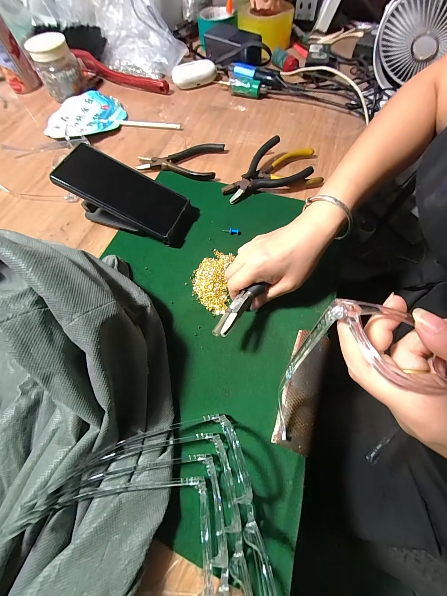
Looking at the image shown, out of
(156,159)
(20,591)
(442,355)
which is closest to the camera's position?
(442,355)

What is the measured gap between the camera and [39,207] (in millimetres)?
379

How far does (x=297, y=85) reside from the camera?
47.7 cm

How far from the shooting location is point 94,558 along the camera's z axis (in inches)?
6.83

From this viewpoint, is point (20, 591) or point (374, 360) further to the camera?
point (20, 591)

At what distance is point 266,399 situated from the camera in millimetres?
244

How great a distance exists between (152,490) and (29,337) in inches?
6.38

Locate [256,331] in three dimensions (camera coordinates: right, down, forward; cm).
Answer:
(3.9, 3.9, 27.3)

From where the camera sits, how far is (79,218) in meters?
0.360

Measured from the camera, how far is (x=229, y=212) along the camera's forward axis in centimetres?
35.5

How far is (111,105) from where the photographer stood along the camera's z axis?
18.81 inches

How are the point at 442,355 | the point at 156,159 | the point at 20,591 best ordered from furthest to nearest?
the point at 156,159
the point at 20,591
the point at 442,355

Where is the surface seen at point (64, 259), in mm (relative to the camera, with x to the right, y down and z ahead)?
(-139, -33, 205)

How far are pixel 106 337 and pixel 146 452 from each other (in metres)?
0.111

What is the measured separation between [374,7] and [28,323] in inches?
35.86

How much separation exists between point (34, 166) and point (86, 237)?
0.213 metres

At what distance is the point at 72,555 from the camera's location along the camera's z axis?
0.171 meters

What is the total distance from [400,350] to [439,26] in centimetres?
48.8

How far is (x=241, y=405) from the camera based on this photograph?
243 mm

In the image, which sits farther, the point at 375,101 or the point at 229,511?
the point at 375,101

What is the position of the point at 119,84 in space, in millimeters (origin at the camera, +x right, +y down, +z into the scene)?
(-229, -471, 517)

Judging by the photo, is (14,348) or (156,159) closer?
(14,348)

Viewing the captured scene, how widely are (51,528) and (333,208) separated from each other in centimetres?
35.9
